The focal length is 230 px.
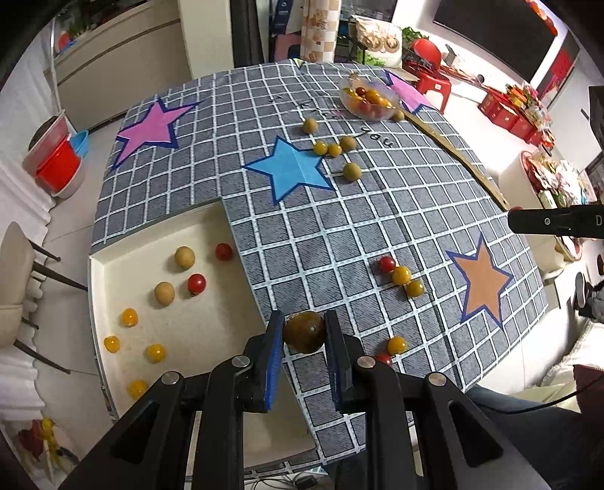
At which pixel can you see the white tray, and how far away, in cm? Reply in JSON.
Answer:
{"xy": [211, 222], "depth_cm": 27.8}

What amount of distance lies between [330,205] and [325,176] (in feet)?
0.168

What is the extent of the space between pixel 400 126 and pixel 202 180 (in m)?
0.387

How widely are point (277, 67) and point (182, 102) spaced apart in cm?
24.0

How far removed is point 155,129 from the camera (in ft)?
1.142

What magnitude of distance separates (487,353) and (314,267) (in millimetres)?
281

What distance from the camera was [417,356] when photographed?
0.236 meters

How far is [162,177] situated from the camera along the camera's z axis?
0.302 metres

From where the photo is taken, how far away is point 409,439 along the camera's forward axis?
0.138 ft

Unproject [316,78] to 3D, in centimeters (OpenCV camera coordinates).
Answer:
(3.0, -43.1, 44.0)

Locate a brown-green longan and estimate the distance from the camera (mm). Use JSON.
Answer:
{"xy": [304, 332], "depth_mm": 110}

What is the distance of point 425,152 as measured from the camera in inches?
14.35

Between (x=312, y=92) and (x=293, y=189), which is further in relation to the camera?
(x=312, y=92)

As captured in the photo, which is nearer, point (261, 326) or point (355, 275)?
point (261, 326)

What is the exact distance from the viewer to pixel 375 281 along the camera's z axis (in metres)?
0.268

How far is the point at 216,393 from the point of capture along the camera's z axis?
6.1 cm

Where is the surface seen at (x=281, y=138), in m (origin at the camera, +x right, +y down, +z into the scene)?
(-0.038, -0.194, 0.344)

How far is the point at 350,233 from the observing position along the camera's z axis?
0.289m
